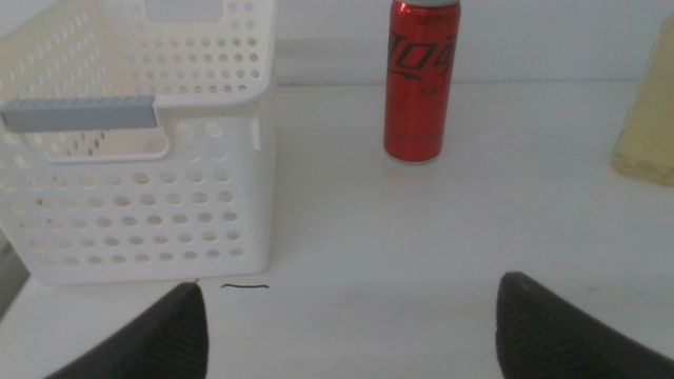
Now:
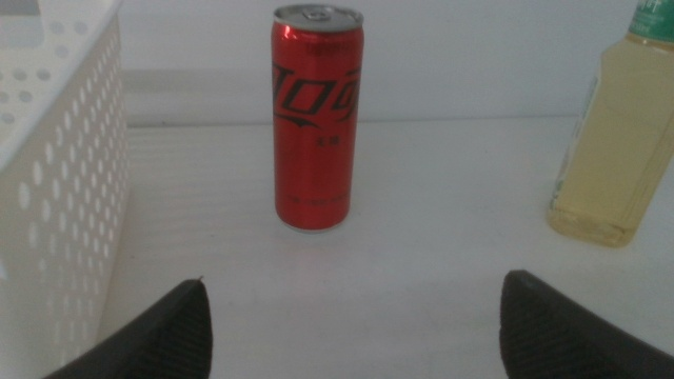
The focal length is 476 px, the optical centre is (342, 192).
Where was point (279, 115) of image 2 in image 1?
[392, 71]
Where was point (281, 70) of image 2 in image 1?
[397, 36]
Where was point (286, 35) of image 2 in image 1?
[402, 9]
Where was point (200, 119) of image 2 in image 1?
[321, 79]
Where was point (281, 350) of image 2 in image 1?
[389, 236]
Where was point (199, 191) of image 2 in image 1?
[325, 132]
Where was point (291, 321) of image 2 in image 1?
[396, 220]
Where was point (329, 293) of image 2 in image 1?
[423, 205]
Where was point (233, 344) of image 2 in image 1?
[356, 230]
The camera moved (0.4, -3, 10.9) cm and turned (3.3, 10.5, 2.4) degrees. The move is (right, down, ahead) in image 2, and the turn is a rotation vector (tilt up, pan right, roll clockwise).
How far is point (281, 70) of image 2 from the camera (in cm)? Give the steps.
Same point in image 1: (397, 36)
Lens distortion: small
With the camera's turn undone = (397, 36) rotated by (-3.3, -10.5, -2.4) degrees = (303, 66)
Disparity in x = 303 - 281 = 22 px
Pixels from centre = 303 - 342 = -39 px
Depth = (focal length * move right - pixels from centre * move ahead) / disparity = (476 * 0.4 - (-39) * 10.9) / 22 = (190.4 - (-425.1)) / 22 = 615.5 / 22 = 28.0 cm
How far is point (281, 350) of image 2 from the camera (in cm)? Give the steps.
Same point in image 1: (389, 236)
Lens distortion: small
With the camera's turn undone = (389, 236) rotated by (-3.3, -10.5, -2.4) degrees = (304, 264)
Disparity in y = 264 - 350 = -86 px
Pixels from centre = 264 - 192 = 72 px
Depth = (focal length * move down - pixels from centre * move ahead) / disparity = (476 * (-3) - 72 * 10.9) / (-86) = (-1428 - 784.8) / (-86) = -2212.8 / (-86) = 25.7 cm
